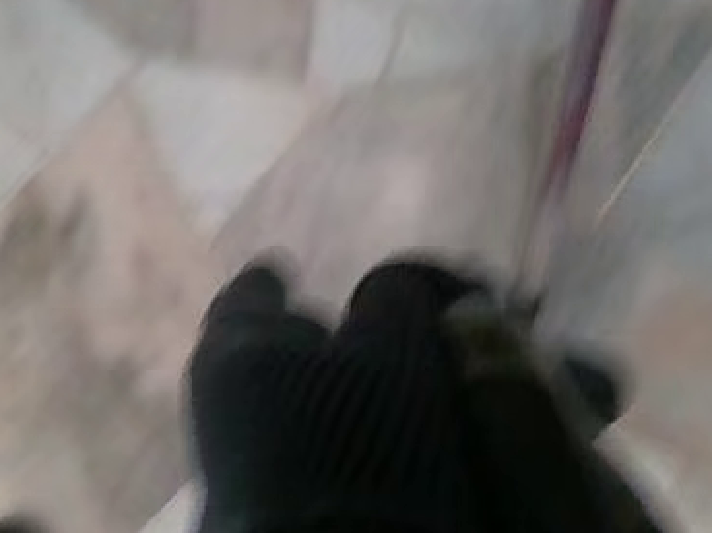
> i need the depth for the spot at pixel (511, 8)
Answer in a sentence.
The photo places the spot at pixel (511, 8) at a depth of 70.1cm.
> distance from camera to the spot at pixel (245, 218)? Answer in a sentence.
The estimated depth of the spot at pixel (245, 218) from the camera is 67.8cm.
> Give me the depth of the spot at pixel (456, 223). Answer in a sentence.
The spot at pixel (456, 223) lies at roughly 66.4cm from the camera.
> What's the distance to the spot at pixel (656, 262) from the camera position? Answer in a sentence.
From the lens, the spot at pixel (656, 262) is about 64.6cm away.
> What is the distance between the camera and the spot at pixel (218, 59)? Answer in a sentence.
The camera is separated from the spot at pixel (218, 59) by 71.1cm.
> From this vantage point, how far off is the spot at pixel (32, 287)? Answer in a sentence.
Seen from the camera, the spot at pixel (32, 287) lies at a depth of 67.7cm.
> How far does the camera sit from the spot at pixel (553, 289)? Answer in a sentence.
Measured from the camera, the spot at pixel (553, 289) is 64.6cm away.
